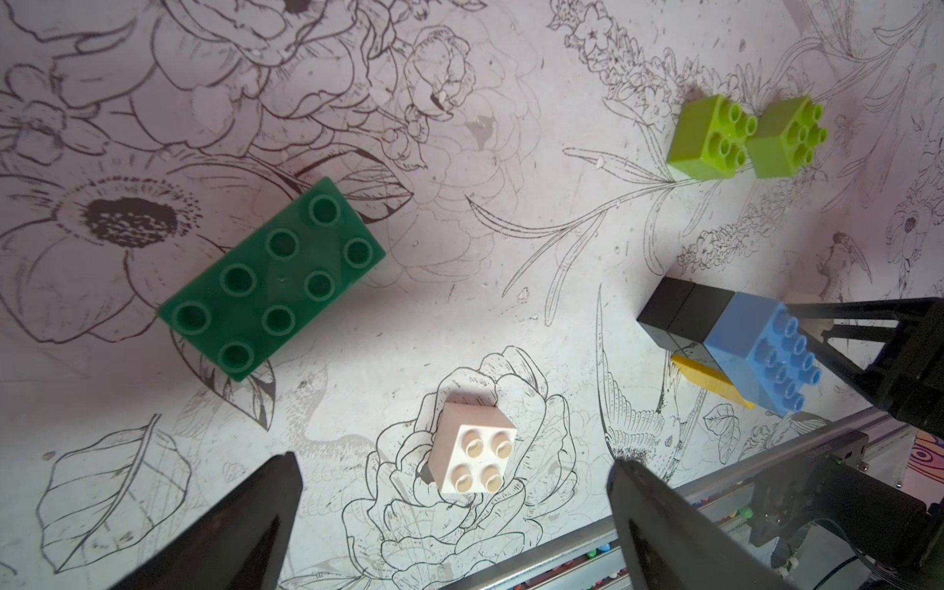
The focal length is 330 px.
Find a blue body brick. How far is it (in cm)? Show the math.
Pixel: (755, 345)
Opposite edges: (728, 305), (804, 401)
Size in the image = √((804 - 728)² + (401 - 305)²) = 122 px
Actual size ≈ 6.0 cm
Depth = focal length × actual size / size in the image = 330 × 6.0 / 122 = 16.2 cm
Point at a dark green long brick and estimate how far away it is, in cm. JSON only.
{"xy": [240, 310], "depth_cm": 10.2}
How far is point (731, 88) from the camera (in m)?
0.196
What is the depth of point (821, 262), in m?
0.275
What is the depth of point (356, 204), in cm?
12.9
